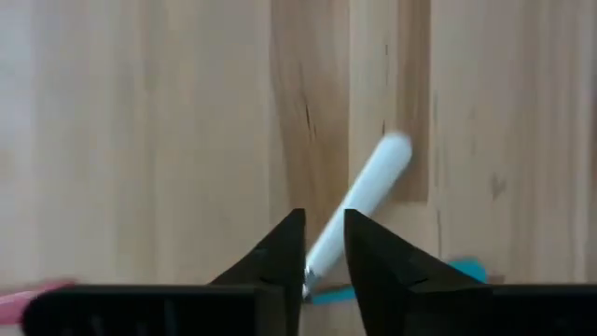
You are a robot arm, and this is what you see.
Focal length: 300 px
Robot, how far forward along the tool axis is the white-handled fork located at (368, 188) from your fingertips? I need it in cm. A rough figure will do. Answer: Along the gripper's pointing direction, the white-handled fork located at (368, 188) lies ahead of the fingertips by 5 centimeters.
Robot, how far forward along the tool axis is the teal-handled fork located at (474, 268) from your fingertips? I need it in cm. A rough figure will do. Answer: Along the gripper's pointing direction, the teal-handled fork located at (474, 268) lies ahead of the fingertips by 4 centimeters.
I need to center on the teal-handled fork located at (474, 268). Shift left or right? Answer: Relative to the gripper, the teal-handled fork located at (474, 268) is on the right.
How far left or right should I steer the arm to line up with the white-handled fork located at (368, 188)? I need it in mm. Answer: To line the gripper up with the white-handled fork located at (368, 188), it needs to move 26 millimeters right.
